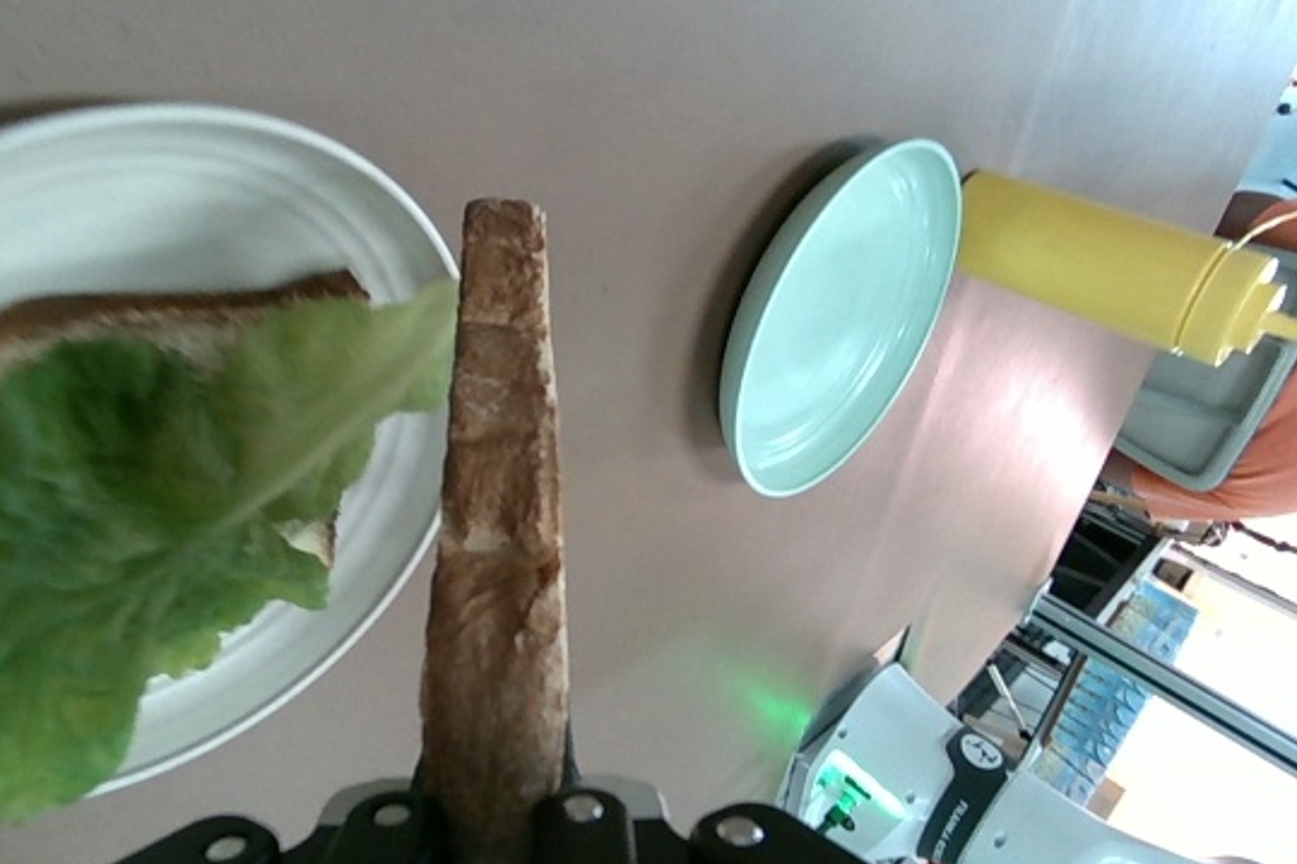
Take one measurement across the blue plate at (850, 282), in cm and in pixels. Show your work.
True size ≈ 19.3 cm
Edge pixels: (751, 485), (923, 141)
Apparent size = √((923 - 751)² + (485 - 141)²) = 385 px
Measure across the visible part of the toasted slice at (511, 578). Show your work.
True size ≈ 1.7 cm
Edge pixels: (434, 578), (561, 578)
Apparent size = 561 - 434 = 127 px
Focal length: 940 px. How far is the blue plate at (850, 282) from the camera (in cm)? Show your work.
Depth = focal length · true size / apparent size = 940 · 19.3 / 385 = 47.1 cm
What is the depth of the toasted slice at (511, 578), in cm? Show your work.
Depth = focal length · true size / apparent size = 940 · 1.7 / 127 = 12.6 cm
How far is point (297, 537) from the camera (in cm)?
27.3
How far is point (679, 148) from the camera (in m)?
0.367
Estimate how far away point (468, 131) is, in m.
0.292
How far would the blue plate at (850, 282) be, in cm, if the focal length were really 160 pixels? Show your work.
Depth = focal length · true size / apparent size = 160 · 19.3 / 385 = 8.0 cm
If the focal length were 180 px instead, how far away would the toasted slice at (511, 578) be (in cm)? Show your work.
Depth = focal length · true size / apparent size = 180 · 1.7 / 127 = 2.4 cm
